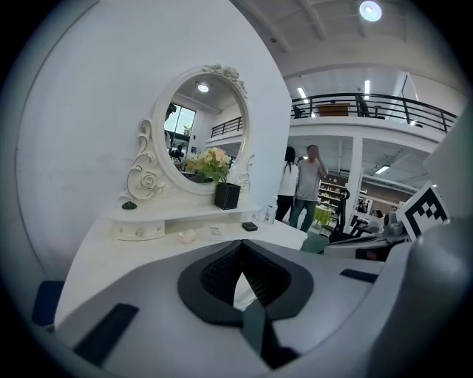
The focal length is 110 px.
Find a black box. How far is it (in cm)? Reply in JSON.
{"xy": [227, 193], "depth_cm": 50.9}
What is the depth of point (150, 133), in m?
0.332
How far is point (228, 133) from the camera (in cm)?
62.0
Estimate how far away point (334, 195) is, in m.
4.295
